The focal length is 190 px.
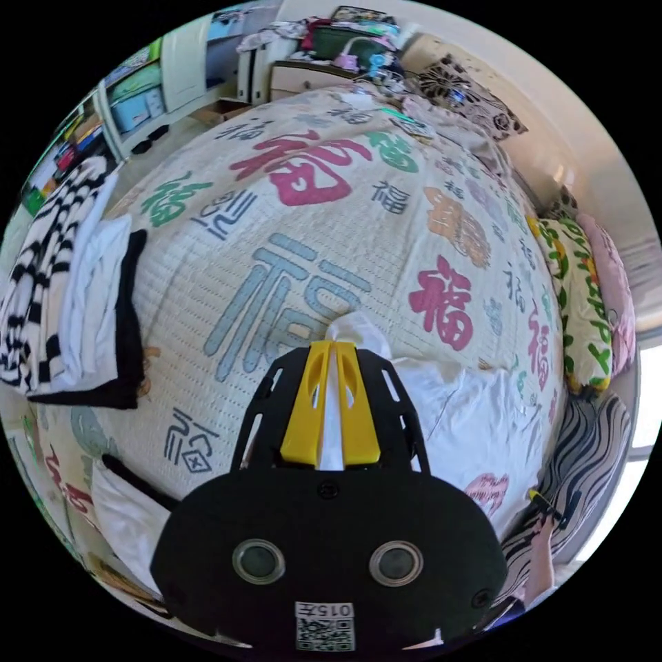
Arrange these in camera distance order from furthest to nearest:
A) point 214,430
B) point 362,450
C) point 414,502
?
point 214,430 → point 362,450 → point 414,502

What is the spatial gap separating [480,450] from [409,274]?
0.350 m

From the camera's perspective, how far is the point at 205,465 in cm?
16.5

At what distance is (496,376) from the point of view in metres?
0.295

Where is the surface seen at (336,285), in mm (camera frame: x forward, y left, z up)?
(236, -4, 65)

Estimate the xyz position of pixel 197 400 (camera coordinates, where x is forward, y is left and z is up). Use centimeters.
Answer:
(17.3, 14.8, -6.7)

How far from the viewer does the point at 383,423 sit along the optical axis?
0.234 ft

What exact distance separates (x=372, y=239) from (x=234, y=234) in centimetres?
18.9

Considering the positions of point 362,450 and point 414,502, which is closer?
point 414,502

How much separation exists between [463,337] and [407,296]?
0.128m

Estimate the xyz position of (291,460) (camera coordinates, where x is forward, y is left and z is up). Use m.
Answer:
(0.061, 0.015, -0.044)

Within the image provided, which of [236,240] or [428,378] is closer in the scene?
[236,240]

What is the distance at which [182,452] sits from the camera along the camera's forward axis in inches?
6.25

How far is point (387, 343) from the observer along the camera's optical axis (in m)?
0.242

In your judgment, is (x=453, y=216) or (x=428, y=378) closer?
(x=428, y=378)

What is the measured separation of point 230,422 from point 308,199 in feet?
1.010

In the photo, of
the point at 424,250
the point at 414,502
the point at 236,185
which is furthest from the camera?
the point at 424,250

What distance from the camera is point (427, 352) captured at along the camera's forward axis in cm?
25.7

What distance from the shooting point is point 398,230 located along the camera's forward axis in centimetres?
27.6

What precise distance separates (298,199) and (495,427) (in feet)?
1.748

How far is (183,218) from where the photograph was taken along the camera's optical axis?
19.1 cm

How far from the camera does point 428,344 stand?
0.851 feet

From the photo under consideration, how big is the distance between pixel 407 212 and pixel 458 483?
0.497m
